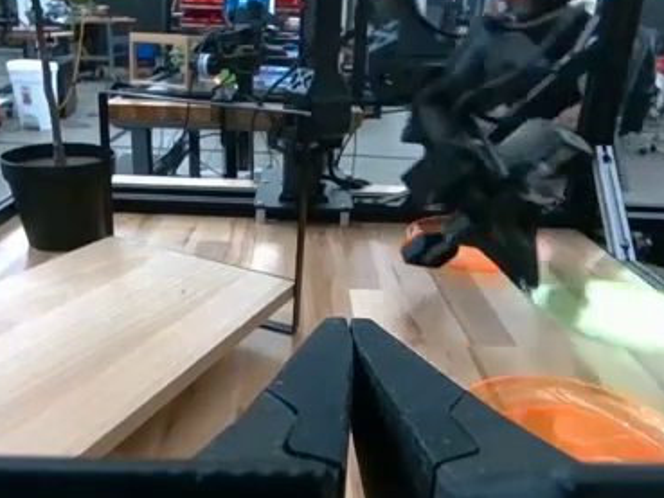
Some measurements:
Operator: Tell me which of the spot at x=146, y=362 and the spot at x=537, y=385 is more distant from the lens.
Robot: The spot at x=537, y=385
Operator: The spot at x=238, y=473 or the spot at x=618, y=376, farther from camera?
Robot: The spot at x=618, y=376
Operator: I'd like the distance from the camera to the spot at x=528, y=164. Report lengths in cm. Spell it out.
Robot: Forty-nine centimetres
Operator: the depth at the spot at x=443, y=202? Report lengths in cm. Spell it out.
Robot: Fifty-two centimetres
